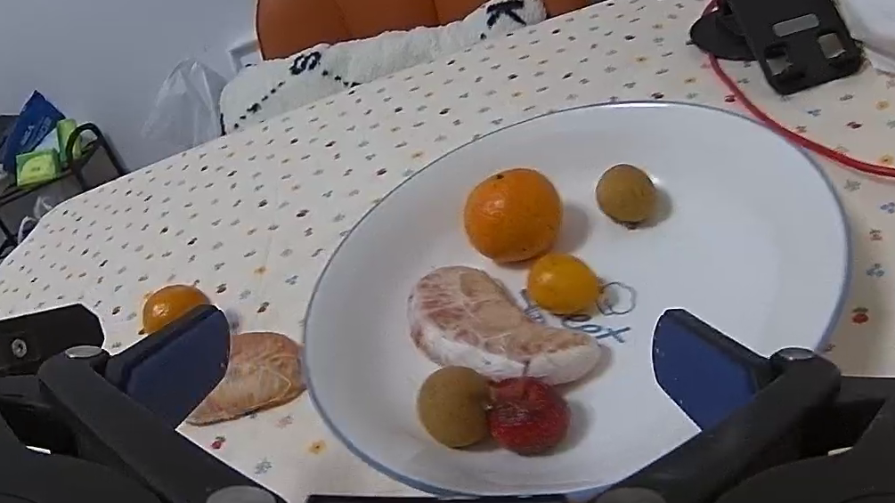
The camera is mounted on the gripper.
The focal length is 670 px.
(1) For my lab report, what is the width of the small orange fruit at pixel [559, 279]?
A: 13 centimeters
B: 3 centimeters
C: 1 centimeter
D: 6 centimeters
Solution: B
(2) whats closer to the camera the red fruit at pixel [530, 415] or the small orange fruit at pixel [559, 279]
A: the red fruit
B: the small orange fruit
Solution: A
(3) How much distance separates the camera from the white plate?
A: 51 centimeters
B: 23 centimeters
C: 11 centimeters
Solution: B
